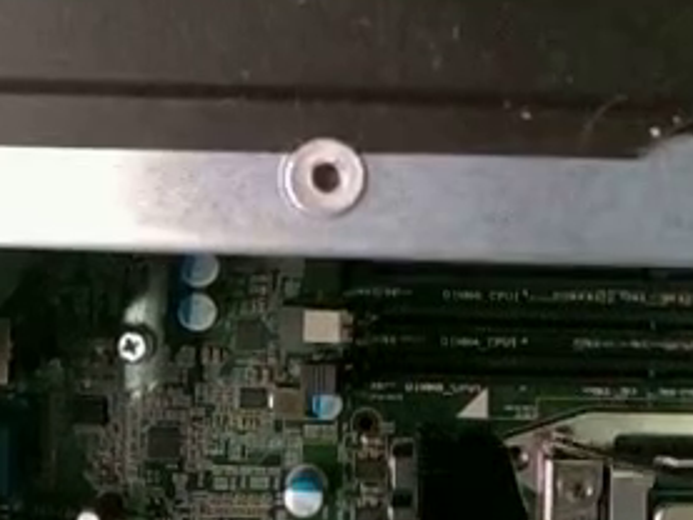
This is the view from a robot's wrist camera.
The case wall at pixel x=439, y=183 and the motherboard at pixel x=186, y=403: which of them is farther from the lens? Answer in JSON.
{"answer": "motherboard"}
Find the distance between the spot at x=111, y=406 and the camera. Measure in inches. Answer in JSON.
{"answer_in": 8.7}
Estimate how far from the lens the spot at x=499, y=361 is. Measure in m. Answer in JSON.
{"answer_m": 0.216}
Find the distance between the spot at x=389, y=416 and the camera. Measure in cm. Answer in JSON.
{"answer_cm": 22.0}
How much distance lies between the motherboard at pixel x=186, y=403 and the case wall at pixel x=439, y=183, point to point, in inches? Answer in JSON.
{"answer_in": 6.5}
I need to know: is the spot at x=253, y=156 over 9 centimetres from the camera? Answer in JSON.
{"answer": false}
